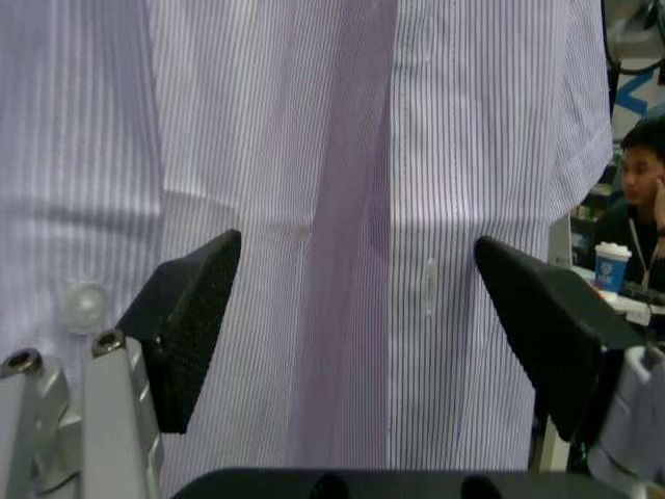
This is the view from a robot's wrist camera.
(1) distance from camera to the surface at <432, 150> (centimetres)? Digits only.
Solution: 16.7
(2) Find the distance between the surface at <474, 131> and the camera. Measure in centimetres. Digits only.
Solution: 16.9
(3) camera to the surface at <424, 265> distance pls
Measure in centimetres. Digits only.
Solution: 16.6
(4) i need the depth for the surface at <462, 83>
Measure in centimetres. Digits only.
Solution: 16.7
(5) Where along the depth axis is the surface at <477, 87>, counting from the camera (centimetres)? Digits only.
Solution: 16.6
